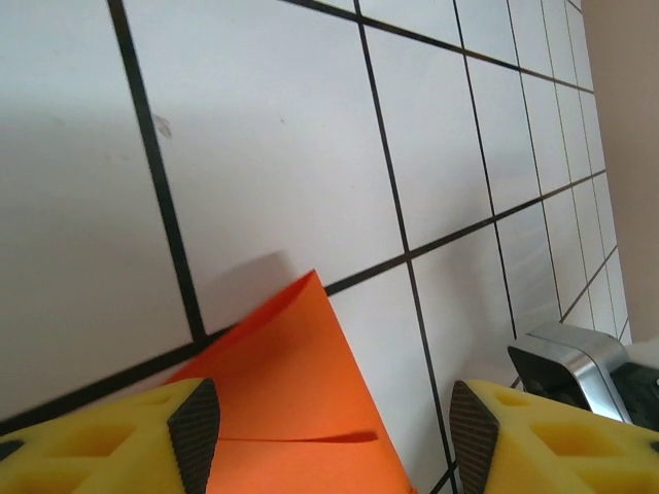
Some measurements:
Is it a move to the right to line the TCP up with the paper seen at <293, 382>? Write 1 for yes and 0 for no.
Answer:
0
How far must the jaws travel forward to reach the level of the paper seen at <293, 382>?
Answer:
Close to 2.2 centimetres.
